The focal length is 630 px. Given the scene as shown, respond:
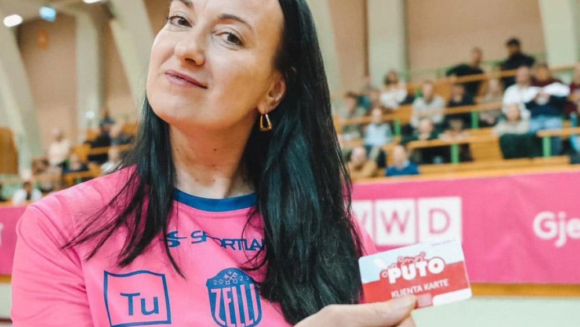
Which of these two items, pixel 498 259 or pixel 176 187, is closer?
pixel 176 187

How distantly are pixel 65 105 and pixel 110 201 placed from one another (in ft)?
47.4

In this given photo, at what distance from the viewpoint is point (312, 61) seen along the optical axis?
3.96 feet

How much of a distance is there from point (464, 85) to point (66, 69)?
9.61 meters

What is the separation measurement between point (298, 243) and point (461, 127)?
640 cm

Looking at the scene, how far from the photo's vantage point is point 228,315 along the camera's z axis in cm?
98

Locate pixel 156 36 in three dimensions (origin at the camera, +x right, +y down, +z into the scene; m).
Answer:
(-0.24, -0.23, 1.13)

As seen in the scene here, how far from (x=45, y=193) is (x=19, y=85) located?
133 inches

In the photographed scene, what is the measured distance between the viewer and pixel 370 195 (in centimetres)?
507

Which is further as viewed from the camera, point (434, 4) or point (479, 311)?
point (434, 4)

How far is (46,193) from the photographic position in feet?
29.8

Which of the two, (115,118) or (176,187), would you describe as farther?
(115,118)

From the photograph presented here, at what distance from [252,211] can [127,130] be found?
31.4ft

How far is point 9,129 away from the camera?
14.7m

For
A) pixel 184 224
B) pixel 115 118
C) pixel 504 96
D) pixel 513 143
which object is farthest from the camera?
pixel 115 118

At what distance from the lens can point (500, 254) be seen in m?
4.63

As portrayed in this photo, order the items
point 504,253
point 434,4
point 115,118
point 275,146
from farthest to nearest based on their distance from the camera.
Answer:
point 115,118 > point 434,4 > point 504,253 > point 275,146

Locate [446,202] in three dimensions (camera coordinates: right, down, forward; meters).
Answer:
(1.18, 0.29, 4.77)

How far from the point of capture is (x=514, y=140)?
19.4 feet

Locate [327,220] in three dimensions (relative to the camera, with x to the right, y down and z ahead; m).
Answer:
(0.07, 0.11, 1.19)

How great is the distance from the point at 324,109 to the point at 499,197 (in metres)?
3.68

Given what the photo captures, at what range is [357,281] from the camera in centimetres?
112

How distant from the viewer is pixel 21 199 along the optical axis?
8689 millimetres
